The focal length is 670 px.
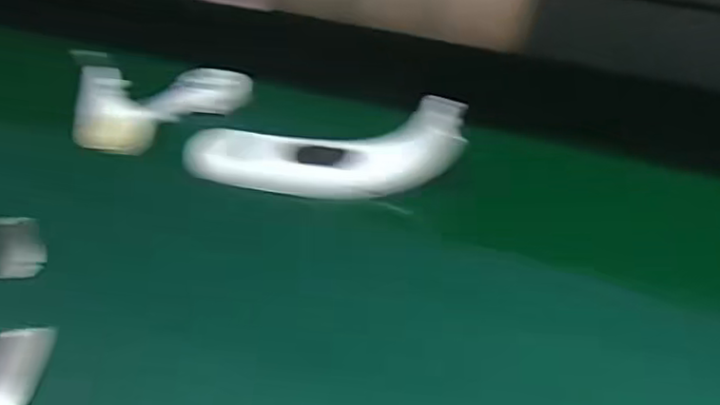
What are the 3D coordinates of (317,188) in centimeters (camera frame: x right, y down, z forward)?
(-3.4, -1.1, 52.0)

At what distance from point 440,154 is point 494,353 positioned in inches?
14.10

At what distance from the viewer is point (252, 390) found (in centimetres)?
60.9

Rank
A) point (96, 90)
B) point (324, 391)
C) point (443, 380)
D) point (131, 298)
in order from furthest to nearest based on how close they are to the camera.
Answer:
point (443, 380)
point (324, 391)
point (96, 90)
point (131, 298)

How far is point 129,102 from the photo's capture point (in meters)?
0.58

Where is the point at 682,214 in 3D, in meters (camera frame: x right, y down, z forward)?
(0.375, 0.013, 0.802)

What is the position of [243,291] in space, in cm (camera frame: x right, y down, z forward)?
(-10.7, 8.0, 61.4)

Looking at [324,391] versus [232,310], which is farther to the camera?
[324,391]

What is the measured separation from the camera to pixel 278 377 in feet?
2.08

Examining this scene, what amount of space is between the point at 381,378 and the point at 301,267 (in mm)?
151

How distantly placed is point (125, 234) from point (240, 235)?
141mm

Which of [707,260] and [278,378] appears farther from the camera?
[707,260]

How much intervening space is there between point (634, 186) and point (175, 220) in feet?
1.83

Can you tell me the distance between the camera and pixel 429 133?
499 mm

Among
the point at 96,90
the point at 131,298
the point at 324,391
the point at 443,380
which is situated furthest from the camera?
the point at 443,380

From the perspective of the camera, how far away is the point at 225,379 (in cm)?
58.5

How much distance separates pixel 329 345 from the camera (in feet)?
2.26

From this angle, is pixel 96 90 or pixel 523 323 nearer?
pixel 96 90

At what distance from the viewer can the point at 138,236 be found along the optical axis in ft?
1.65

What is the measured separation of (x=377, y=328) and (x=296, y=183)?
0.879 ft

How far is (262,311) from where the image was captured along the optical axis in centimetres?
62.9

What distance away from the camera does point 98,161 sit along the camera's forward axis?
47.5 centimetres

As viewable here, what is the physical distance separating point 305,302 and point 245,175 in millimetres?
198
